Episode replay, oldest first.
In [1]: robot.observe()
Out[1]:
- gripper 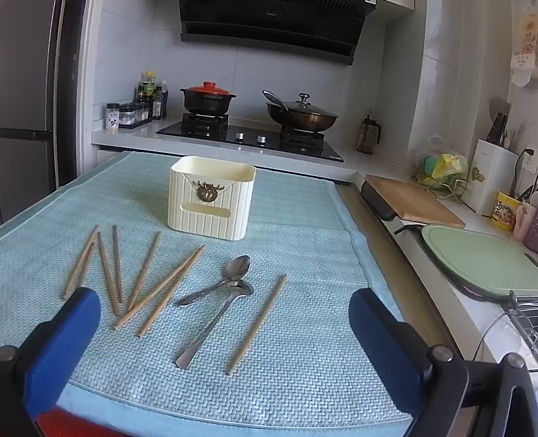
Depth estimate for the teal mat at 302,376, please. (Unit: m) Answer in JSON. {"value_m": 0.333}
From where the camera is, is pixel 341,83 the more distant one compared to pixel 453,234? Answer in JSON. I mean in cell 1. {"value": true}
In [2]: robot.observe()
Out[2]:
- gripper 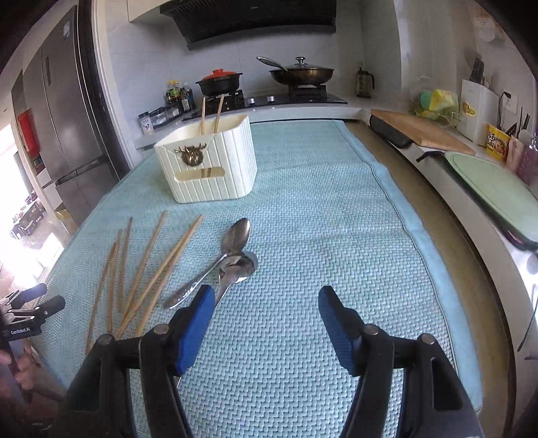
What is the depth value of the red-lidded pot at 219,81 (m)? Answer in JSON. {"value_m": 0.797}
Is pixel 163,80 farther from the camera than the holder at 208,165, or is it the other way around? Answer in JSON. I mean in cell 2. {"value": "pixel 163,80"}
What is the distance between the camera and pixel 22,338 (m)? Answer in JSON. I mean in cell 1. {"value_m": 0.259}
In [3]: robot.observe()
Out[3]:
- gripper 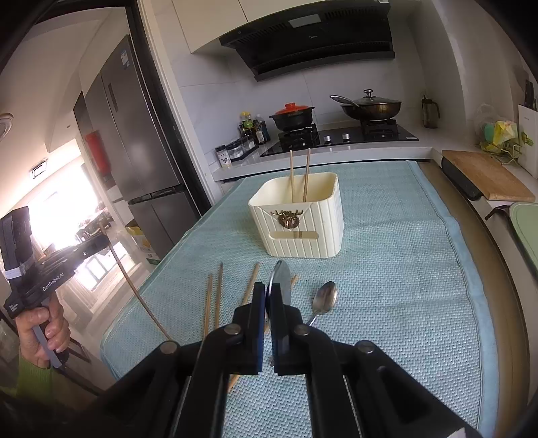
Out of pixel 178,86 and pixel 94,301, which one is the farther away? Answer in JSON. {"value": "pixel 94,301"}
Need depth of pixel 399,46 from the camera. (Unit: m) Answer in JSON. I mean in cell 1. {"value_m": 1.189}
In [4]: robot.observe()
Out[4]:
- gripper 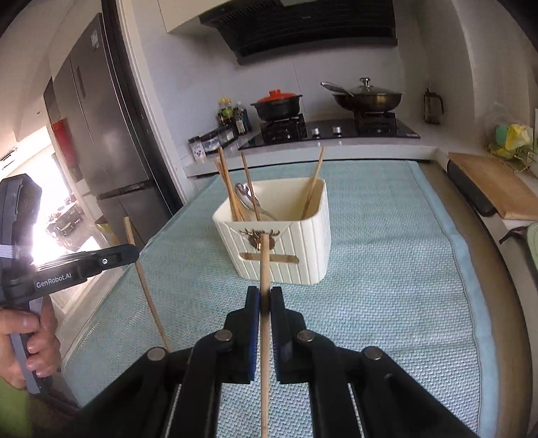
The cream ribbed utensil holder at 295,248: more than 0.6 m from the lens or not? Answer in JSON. {"value": false}
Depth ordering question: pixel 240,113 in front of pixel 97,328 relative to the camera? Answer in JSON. {"value": false}
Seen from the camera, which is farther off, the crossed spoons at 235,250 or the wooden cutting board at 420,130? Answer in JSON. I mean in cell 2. {"value": "wooden cutting board"}
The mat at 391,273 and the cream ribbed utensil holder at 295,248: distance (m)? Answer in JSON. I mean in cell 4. {"value_m": 0.171}
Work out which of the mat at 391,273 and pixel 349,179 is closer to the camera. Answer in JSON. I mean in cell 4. {"value": "mat at 391,273"}
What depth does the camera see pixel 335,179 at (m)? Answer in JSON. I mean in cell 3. {"value_m": 0.389}
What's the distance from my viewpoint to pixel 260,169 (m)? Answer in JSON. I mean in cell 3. {"value_m": 0.909}
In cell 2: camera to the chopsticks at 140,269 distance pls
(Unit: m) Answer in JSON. {"value_m": 0.267}
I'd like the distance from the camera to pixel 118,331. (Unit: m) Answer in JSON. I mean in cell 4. {"value_m": 0.314}
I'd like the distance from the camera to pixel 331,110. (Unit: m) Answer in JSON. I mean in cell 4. {"value_m": 1.121}
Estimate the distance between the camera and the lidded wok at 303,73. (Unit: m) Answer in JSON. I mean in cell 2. {"value_m": 0.705}
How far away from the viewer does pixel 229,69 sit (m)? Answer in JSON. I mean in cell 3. {"value_m": 1.109}
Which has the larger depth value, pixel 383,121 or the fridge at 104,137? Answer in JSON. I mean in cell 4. {"value": "fridge at 104,137"}
